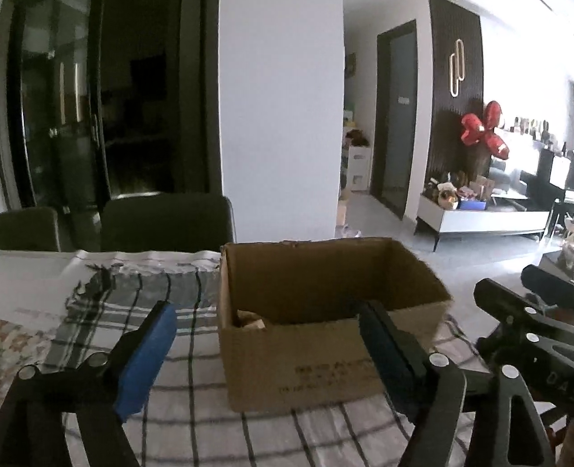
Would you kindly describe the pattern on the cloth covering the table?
A check of dark lines on a pale background

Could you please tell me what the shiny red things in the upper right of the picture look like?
Shiny red balloons

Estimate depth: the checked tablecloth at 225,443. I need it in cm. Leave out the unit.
23.2

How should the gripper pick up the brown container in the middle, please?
Grip one side wall gently and keep it upright.

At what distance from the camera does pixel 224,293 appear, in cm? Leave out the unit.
25.7

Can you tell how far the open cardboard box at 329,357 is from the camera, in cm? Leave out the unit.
23.7

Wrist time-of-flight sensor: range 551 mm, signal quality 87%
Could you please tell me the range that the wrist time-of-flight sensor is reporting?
551 mm

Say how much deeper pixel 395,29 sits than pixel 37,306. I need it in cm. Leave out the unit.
188.4

